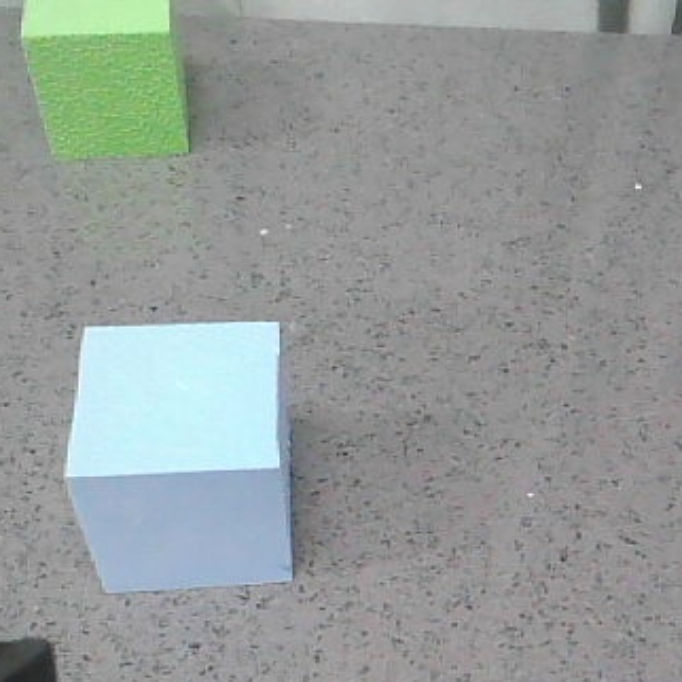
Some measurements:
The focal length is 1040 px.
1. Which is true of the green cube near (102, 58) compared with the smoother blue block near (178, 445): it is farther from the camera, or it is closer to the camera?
farther
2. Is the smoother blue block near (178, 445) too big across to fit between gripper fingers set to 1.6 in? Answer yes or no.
yes
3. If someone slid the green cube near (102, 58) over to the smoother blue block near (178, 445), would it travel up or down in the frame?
down
